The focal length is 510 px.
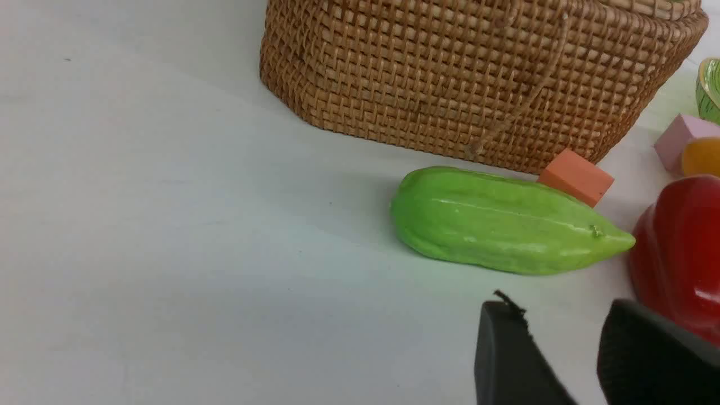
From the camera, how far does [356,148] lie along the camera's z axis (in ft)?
1.066

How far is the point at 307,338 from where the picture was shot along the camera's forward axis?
0.219m

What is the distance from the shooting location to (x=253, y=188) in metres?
0.274

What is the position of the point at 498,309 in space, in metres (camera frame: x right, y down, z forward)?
(0.028, 0.021, 0.107)

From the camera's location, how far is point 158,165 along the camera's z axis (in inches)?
10.40

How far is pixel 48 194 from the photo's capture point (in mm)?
231

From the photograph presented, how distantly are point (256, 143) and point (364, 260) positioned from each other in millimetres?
99

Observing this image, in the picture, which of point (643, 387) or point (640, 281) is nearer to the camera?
point (643, 387)

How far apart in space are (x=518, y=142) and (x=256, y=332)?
202mm

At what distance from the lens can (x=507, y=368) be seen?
0.276 ft

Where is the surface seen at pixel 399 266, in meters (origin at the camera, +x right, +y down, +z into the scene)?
(0.018, 0.030, 0.264)

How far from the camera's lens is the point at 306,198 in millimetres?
279

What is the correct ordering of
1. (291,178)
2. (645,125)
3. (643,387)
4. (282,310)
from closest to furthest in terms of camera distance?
(643,387) → (282,310) → (291,178) → (645,125)

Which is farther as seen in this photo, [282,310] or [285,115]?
[285,115]

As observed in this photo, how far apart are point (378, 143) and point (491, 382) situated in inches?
10.31

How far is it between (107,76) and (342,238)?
0.172 meters

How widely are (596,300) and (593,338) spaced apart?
29mm

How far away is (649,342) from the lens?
99 mm

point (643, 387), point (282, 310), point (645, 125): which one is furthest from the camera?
point (645, 125)

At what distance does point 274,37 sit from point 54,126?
5.29 inches

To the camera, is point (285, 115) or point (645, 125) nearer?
point (285, 115)

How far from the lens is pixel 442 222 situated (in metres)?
0.249

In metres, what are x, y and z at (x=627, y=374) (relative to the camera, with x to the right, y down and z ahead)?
(0.055, 0.035, 0.107)
